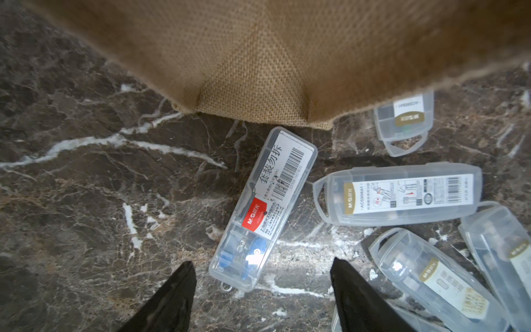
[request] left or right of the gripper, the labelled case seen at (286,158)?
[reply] Easy: right.
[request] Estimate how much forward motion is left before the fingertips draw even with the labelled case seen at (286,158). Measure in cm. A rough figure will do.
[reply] Looks like 7cm.
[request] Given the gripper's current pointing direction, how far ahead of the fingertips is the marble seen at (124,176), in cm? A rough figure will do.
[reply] Still 7cm.
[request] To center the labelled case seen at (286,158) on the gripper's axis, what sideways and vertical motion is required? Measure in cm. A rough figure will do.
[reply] Move 2cm to the right and 3cm up.
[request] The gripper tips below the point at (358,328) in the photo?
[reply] No.
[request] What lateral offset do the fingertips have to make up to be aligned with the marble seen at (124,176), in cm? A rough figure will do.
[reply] Probably 12cm to the left.
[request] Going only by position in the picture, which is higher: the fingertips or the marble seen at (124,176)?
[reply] In the picture, the marble seen at (124,176) appears higher than the fingertips.
